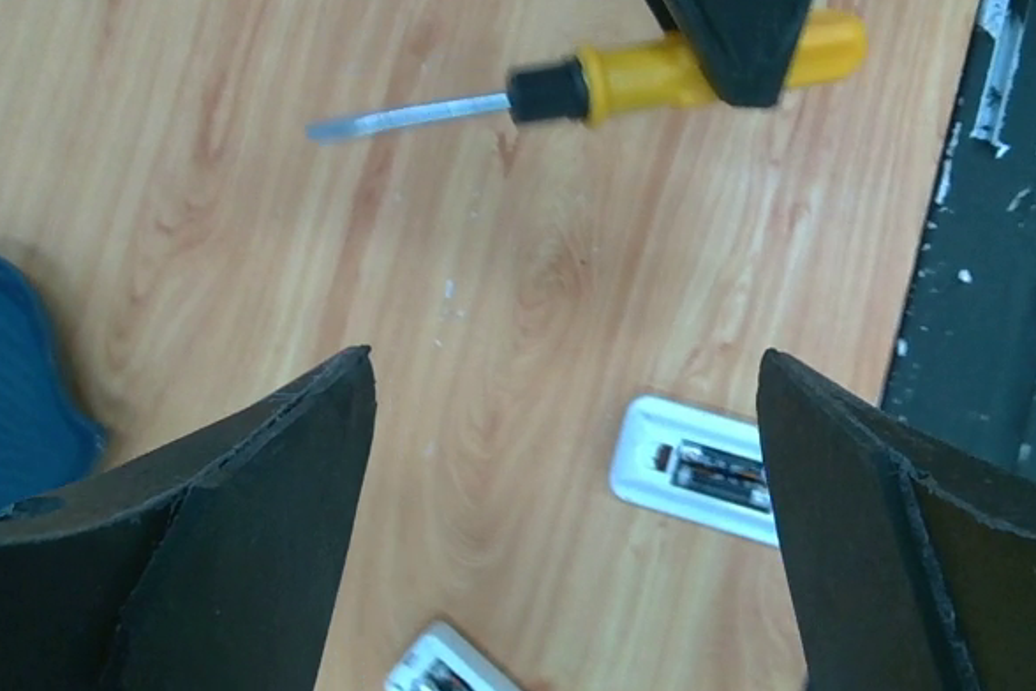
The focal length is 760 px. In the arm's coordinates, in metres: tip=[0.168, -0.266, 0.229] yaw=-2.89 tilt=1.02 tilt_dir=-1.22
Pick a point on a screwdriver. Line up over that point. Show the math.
Screwdriver: pixel (598, 85)
Going straight down, the gripper lands at: (635, 370)
Gap right in the image ≈ 0.005 m, after correcting for the viewing angle (in raw pixels, the point is left of the landing spot)
Gap up in the image ≈ 0.061 m
Image right, in the arm's axes = (cos(yaw), sin(yaw)) = (cos(-2.89), sin(-2.89)) = (-0.969, -0.249)
Image up, in the arm's axes = (-sin(yaw), cos(yaw)) = (0.249, -0.969)
Move = gap right × image right + gap up × image up = 0.005 × (-0.969, -0.249) + 0.061 × (0.249, -0.969) = (0.010, -0.060) m
Goal = tip + move = (0.168, -0.266) + (0.010, -0.060) = (0.178, -0.326) m
Distance to move = √(0.010² + (-0.060)²) = 0.061 m
Already lined up (within 0.02 m)? 0.061 ≥ 0.02, so no
